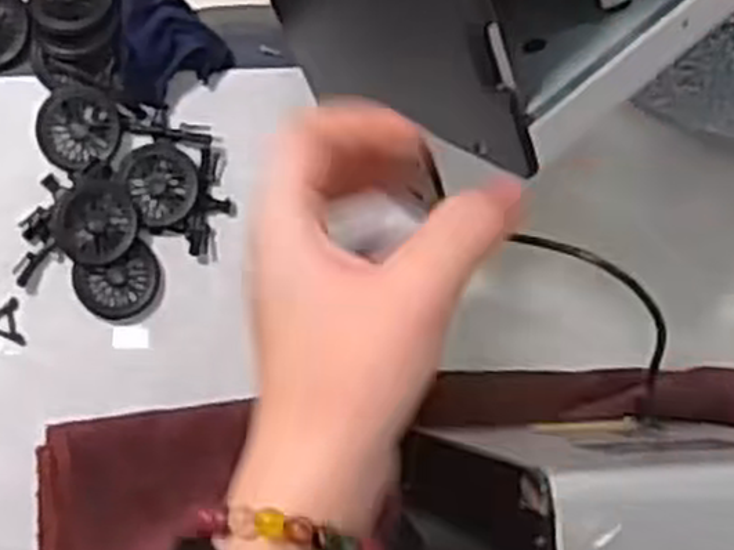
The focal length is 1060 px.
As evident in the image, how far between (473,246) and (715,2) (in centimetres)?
14.2

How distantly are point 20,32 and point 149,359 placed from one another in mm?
158

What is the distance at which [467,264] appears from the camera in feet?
0.990

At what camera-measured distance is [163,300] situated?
46.9 centimetres

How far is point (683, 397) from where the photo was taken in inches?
20.10

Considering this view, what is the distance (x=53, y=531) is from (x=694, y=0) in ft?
1.049

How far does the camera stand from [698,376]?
0.513 meters

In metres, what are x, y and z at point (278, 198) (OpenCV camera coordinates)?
(-0.028, -0.024, 0.327)

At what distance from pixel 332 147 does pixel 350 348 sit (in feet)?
0.245

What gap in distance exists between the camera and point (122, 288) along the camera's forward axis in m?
0.462

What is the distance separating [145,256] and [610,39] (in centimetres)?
21.2

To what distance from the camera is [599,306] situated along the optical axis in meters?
0.512

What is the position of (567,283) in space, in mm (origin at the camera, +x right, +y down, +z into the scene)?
(89, 4, 514)

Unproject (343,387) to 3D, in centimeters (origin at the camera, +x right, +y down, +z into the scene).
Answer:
(-0.7, 3.1, 29.6)

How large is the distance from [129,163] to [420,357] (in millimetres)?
215

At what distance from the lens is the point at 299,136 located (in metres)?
0.337

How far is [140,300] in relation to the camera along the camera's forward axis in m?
0.465

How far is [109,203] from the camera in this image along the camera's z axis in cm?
45.6
